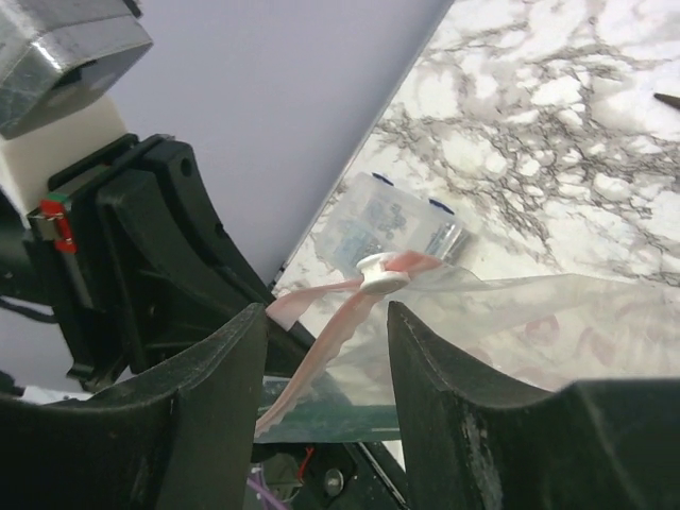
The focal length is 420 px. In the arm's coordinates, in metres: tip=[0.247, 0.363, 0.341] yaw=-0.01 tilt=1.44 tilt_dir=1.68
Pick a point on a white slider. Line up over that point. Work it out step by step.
White slider: at (380, 282)
Going straight down, the gripper lands at: (579, 417)
Offset right in the image ~ 0.020 m (measured parallel to the ground, though from here the point appears left of the landing spot)
Offset up in the image ~ 0.008 m
Image right, in the arm's axes = (cos(yaw), sin(yaw)) = (cos(-0.01), sin(-0.01)) = (1.000, -0.010)
Image up, in the arm's axes = (-sin(yaw), cos(yaw)) = (0.010, 1.000)
Move = offset right * image right + offset up * image up = 0.020 * (1.000, -0.010) + 0.008 * (0.010, 1.000) = (0.020, 0.008) m
Goal = tip + move = (0.247, 0.363) + (0.020, 0.008) = (0.267, 0.371) m
Distance to move = sqrt(0.020**2 + 0.008**2) = 0.022 m
Lined up before moving (within 0.02 m)? 0.022 >= 0.02, so no
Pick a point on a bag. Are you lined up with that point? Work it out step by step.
Bag: at (548, 332)
Going straight down, the gripper lands at: (579, 417)
Offset right in the image ~ -0.006 m
Offset up in the image ~ 0.078 m
Image right, in the arm's axes = (cos(yaw), sin(yaw)) = (cos(-0.01), sin(-0.01)) = (1.000, -0.010)
Image up, in the arm's axes = (-sin(yaw), cos(yaw)) = (0.010, 1.000)
Move = offset right * image right + offset up * image up = -0.006 * (1.000, -0.010) + 0.078 * (0.010, 1.000) = (-0.005, 0.078) m
Goal = tip + move = (0.247, 0.363) + (-0.005, 0.078) = (0.242, 0.441) m
Distance to move = sqrt((-0.005)**2 + 0.078**2) = 0.078 m
Lined up (within 0.02 m)? 0.078 >= 0.02, so no
